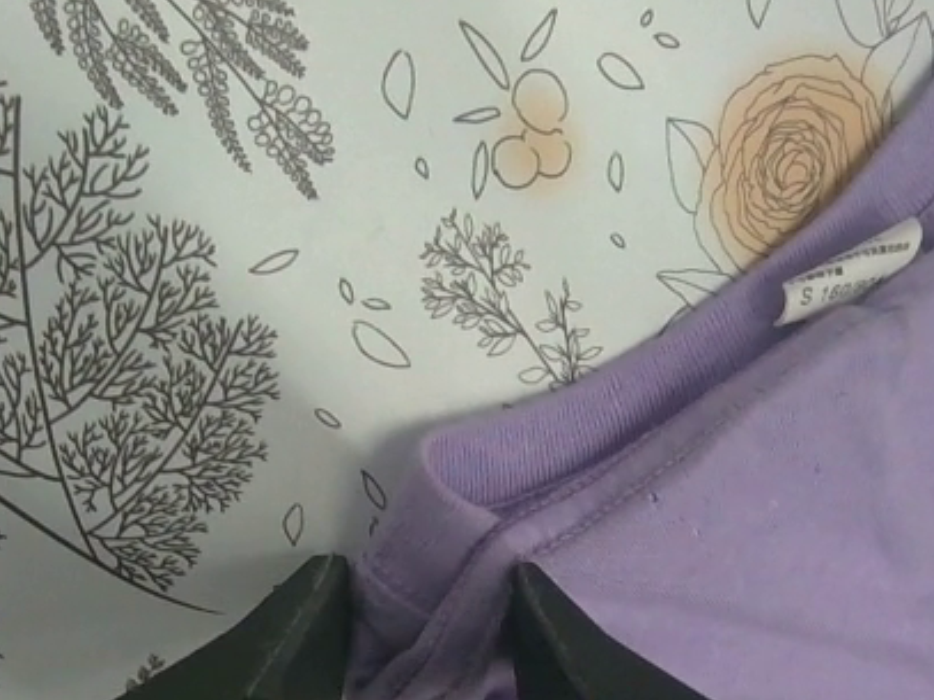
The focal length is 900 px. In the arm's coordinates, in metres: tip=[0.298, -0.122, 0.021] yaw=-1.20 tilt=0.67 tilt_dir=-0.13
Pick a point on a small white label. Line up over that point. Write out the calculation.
Small white label: at (854, 269)
Spot straight below the gripper: (421, 583)
Error right in the picture ≈ 0.076 m
Error up in the picture ≈ 0.050 m
Picture right, in the arm's axes = (cos(yaw), sin(yaw)) = (cos(-1.20), sin(-1.20)) = (0.362, -0.932)
Picture up, in the arm's axes = (-sin(yaw), cos(yaw)) = (0.932, 0.362)
Move = error right * picture right + error up * picture up = 0.076 * (0.362, -0.932) + 0.050 * (0.932, 0.362) = (0.074, -0.053) m
Target = tip + move = (0.298, -0.122) + (0.074, -0.053) = (0.372, -0.175) m
Length of the move = sqrt(0.074^2 + (-0.053)^2) = 0.091 m
Lined up to begin with (within 0.02 m)? 0.091 >= 0.02, so no
